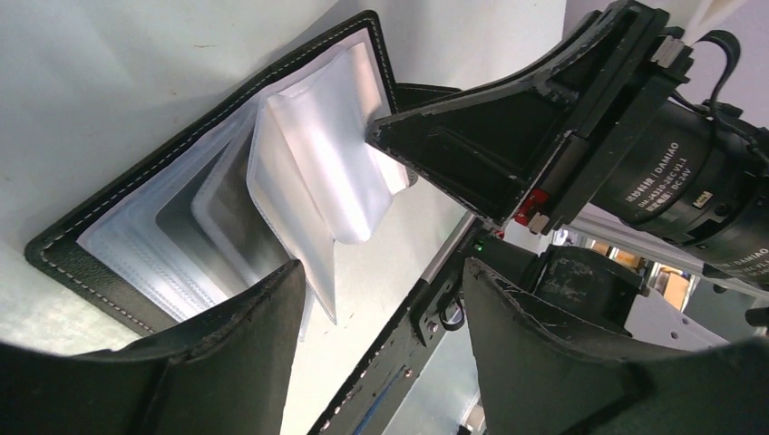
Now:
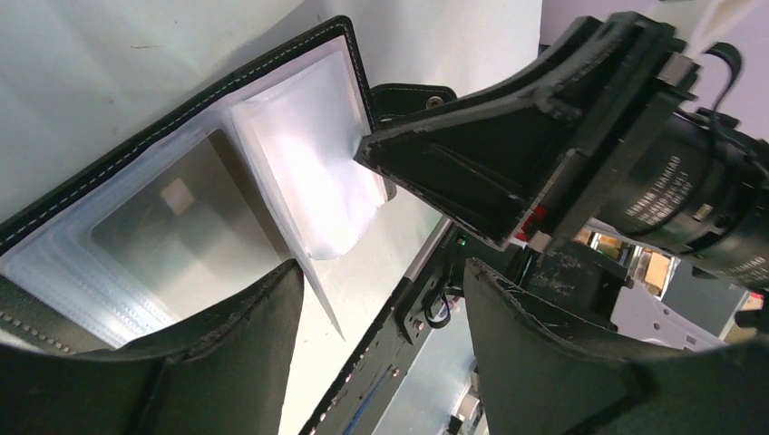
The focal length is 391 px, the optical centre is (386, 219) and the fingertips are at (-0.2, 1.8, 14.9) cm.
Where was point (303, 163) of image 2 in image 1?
[325, 151]
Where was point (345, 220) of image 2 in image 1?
[363, 209]
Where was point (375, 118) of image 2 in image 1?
[399, 108]
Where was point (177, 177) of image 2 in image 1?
[225, 164]
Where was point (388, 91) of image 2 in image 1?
[414, 90]
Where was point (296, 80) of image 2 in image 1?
[326, 71]
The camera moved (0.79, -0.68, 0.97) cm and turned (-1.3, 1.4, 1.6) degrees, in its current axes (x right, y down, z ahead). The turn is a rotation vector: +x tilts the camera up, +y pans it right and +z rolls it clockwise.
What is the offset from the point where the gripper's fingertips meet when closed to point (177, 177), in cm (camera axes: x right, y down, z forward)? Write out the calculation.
Match in image 1: (225, 164)
Lens distortion: small
Corrected for the turn = (225, 164) rotated by (1.3, -1.4, -1.6) degrees = (212, 159)
Parallax in x = 212 - 177 = 35 px
Pixels from centre = 212 - 386 = -174 px
Depth = (focal length * move right - pixels from centre * move ahead) / parallax = (391 * 0.79 - (-174) * 0.97) / 35 = (308.89 - (-168.78)) / 35 = 477.67 / 35 = 13.6 cm
Right of the camera = (x - centre x) * depth / focal length = (177 - 386) * 13.6 / 391 = -7.3 cm
Down from the camera = (y - centre y) * depth / focal length = (177 - 219) * 13.6 / 391 = -1.5 cm
Offset = (right, down, depth) - fingertips = (-7.3, -1.5, 13.6) - (-0.2, 1.8, 14.9) = (-7.1, -3.3, -1.3) cm
Between the fingers? no
